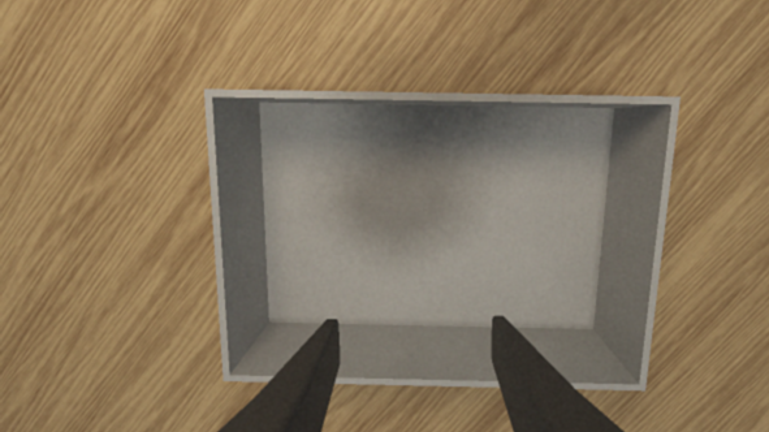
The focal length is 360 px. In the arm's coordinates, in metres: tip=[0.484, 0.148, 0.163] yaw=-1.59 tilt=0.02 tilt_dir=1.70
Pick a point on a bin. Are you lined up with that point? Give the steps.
Bin: at (439, 230)
Going straight down, the gripper lands at: (418, 219)
Offset right in the image ≈ 0.017 m
Offset up in the image ≈ -0.010 m
Image right, in the arm's axes = (cos(yaw), sin(yaw)) = (cos(-1.59), sin(-1.59)) = (-0.019, -1.000)
Image up, in the arm's axes = (-sin(yaw), cos(yaw)) = (1.000, -0.019)
Move = offset right × image right + offset up × image up = 0.017 × (-0.019, -1.000) + (-0.010) × (1.000, -0.019) = (-0.010, -0.017) m
New position = tip + move = (0.484, 0.148) + (-0.010, -0.017) = (0.474, 0.131) m
Length of the move = √((-0.010)² + (-0.017)²) = 0.01972 m
Lined up (within 0.02 m)? 0.01972 < 0.02, so yes
